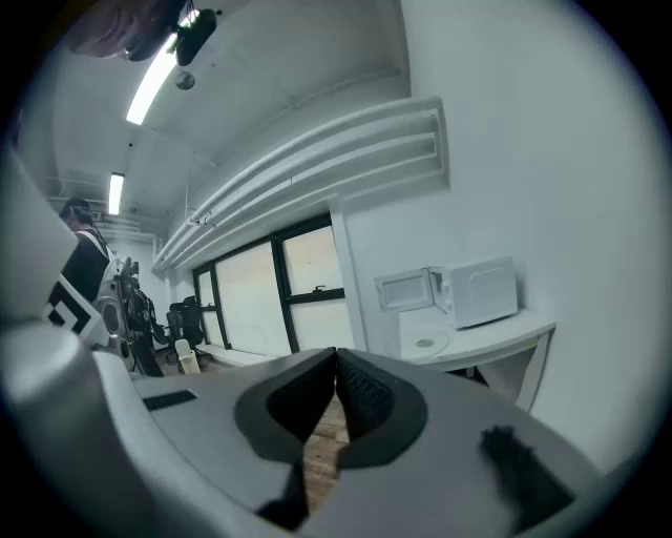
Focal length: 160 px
Given the spot at pixel (x=269, y=268) and the spot at pixel (x=389, y=207), return the one farther from the camera.
spot at pixel (x=269, y=268)
Is the spot at pixel (x=209, y=352) nearer to the point the photo was taken from than the spot at pixel (x=310, y=187)?
No.
Relative to the camera, is the spot at pixel (x=268, y=347) nearer than the spot at pixel (x=420, y=189)?
No.
how far away is the spot at pixel (x=389, y=207) from the spot at pixel (x=420, y=189)
Use m. Roughly is fine.
0.3
Estimate the true distance between the spot at pixel (x=236, y=293) and the spot at pixel (x=269, y=268). Use m. Roughly is fine.
0.9
